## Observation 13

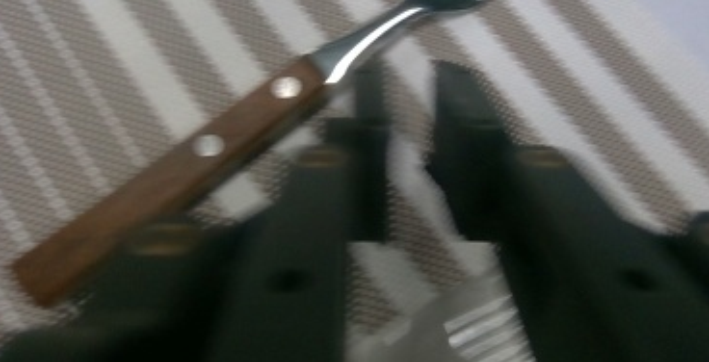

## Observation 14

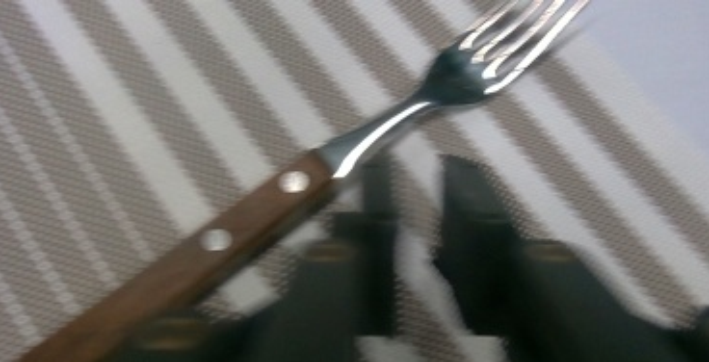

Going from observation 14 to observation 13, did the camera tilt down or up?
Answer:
down
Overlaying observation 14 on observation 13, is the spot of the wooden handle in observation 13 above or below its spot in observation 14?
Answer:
above
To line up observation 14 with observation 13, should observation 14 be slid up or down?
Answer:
up
